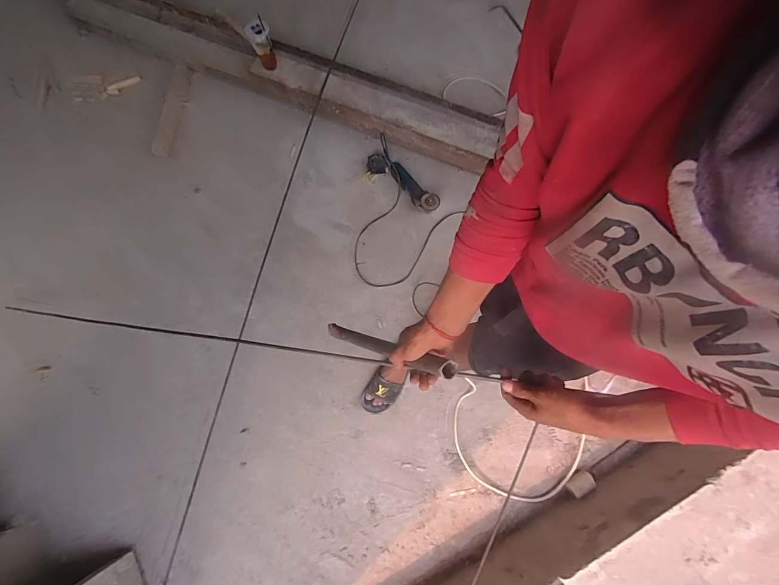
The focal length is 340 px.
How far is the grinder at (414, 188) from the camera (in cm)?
136.2
